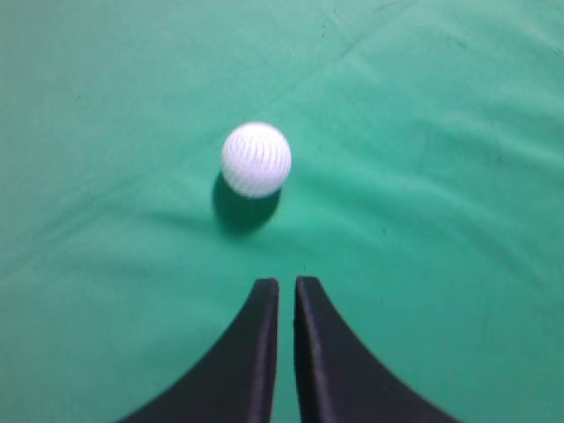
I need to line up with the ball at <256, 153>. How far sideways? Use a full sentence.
The left/right gap between the gripper fingers and the ball at <256, 153> measures 0.7 inches left.
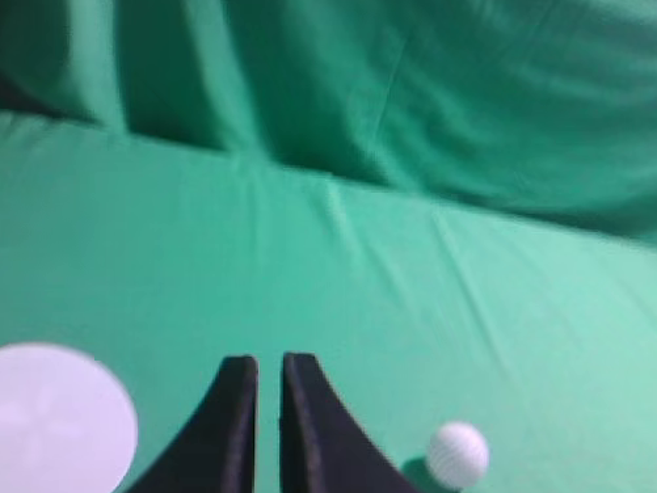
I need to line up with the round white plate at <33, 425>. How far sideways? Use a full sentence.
The left/right gap between the gripper fingers and the round white plate at <33, 425> measures 5.5 inches left.
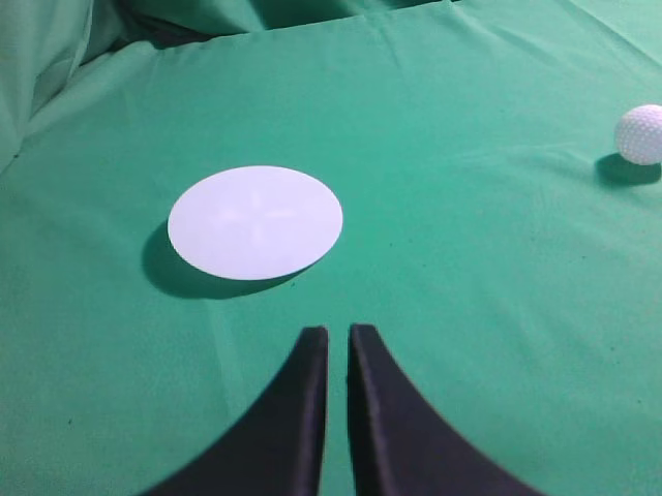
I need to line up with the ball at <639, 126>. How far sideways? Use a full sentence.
The left/right gap between the gripper fingers and the ball at <639, 126> measures 7.7 inches right.
